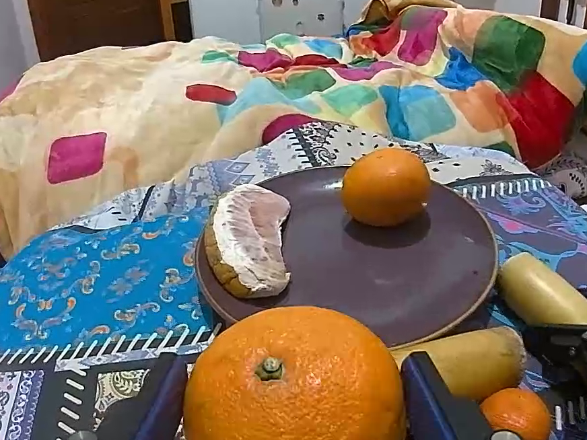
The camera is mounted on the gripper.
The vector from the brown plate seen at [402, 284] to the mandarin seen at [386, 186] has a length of 65 millimeters.
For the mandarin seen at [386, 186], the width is 64 millimeters.
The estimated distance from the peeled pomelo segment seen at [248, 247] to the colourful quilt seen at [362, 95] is 436 millimeters.
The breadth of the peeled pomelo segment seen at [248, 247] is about 52 millimeters.
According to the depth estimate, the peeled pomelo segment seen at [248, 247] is 248 millimeters from the camera.
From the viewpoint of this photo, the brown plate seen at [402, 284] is 248 millimeters away.
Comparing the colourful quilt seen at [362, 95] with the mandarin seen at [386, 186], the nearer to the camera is the mandarin.
